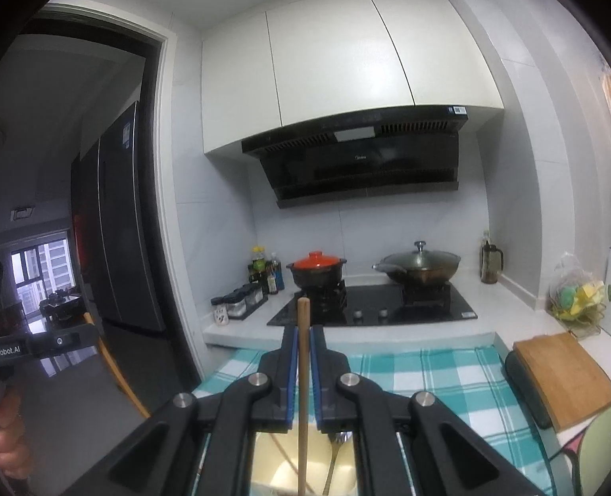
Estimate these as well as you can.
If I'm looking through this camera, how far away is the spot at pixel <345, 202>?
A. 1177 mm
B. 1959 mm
A
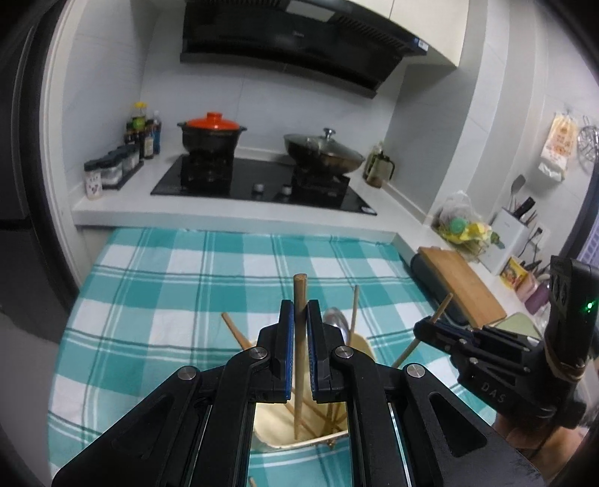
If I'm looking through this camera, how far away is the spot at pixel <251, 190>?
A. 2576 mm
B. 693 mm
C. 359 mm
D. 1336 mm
B
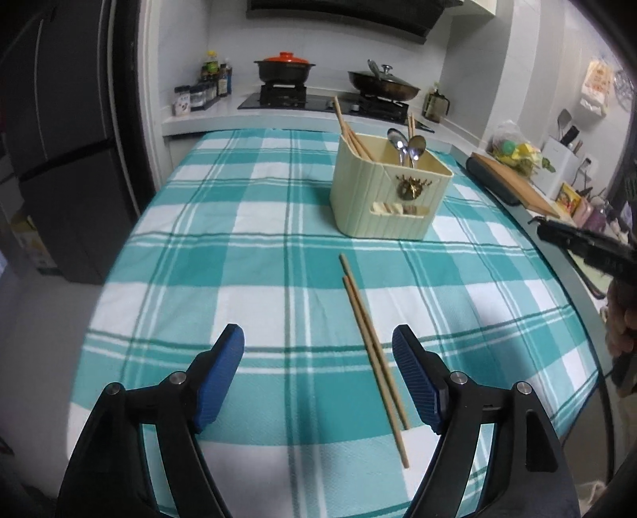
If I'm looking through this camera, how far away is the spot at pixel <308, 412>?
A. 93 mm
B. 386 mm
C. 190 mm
C
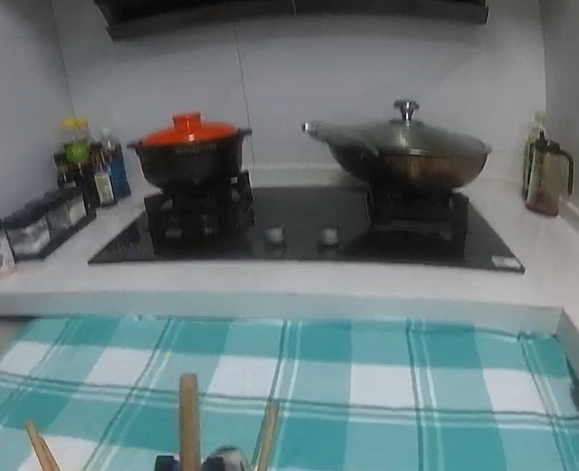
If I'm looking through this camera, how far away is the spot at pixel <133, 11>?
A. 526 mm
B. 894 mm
B
